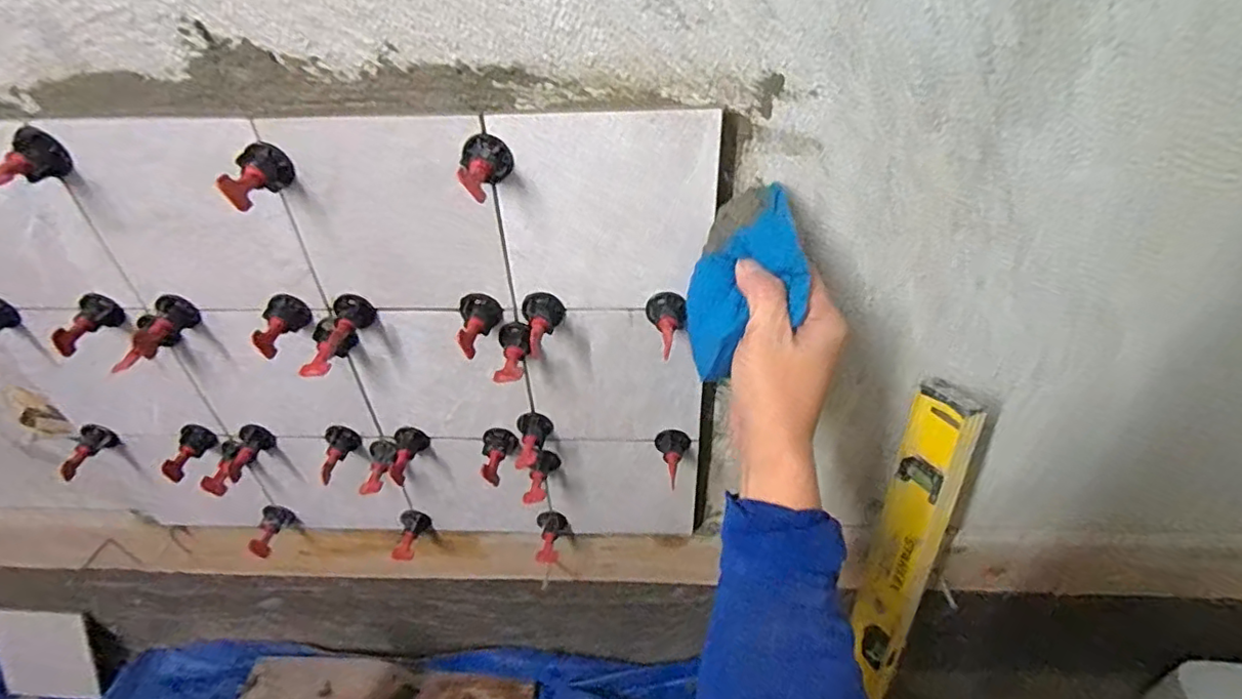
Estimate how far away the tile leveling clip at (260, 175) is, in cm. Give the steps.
Edges: (229, 201), (284, 151)
Actual size ≈ 4.7 cm
Size in pixels = √((284 − 229)² + (201 − 151)²) = 74 px
Focal length ≈ 610 px
Depth = focal length × actual size ÷ size in pixels = 610 × 4.7 ÷ 74 = 38.7 cm
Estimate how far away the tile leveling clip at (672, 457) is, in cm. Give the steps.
Edges: (690, 437), (671, 487)
Actual size ≈ 4.8 cm
Size in pixels = √((690 − 671)² + (487 − 437)²) = 53 px
Depth = focal length × actual size ÷ size in pixels = 610 × 4.8 ÷ 53 = 55.2 cm
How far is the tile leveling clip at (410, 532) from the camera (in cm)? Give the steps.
Edges: (415, 509), (403, 560)
Actual size ≈ 5.6 cm
Size in pixels = √((415 − 403)² + (560 − 509)²) = 52 px
Depth = focal length × actual size ÷ size in pixels = 610 × 5.6 ÷ 52 = 65.7 cm
